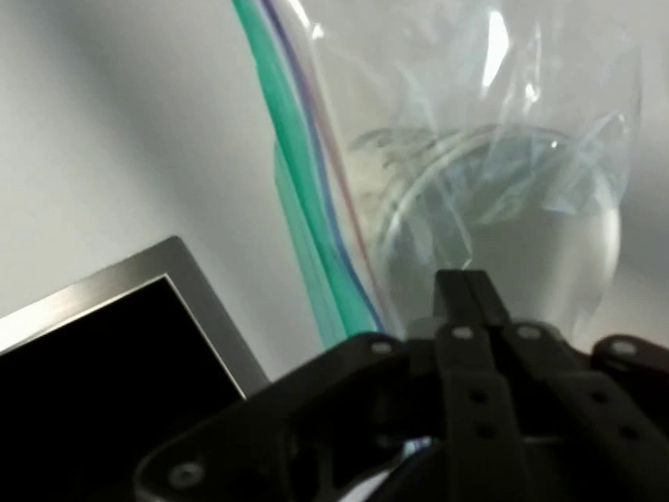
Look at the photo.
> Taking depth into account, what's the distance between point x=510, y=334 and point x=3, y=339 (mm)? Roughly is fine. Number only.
303
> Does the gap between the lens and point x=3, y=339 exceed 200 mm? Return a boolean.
true
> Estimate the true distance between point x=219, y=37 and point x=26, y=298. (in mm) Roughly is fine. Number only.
178
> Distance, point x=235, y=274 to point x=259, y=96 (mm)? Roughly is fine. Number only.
97
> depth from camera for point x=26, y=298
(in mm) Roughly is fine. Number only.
323
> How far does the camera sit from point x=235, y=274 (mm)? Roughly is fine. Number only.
321
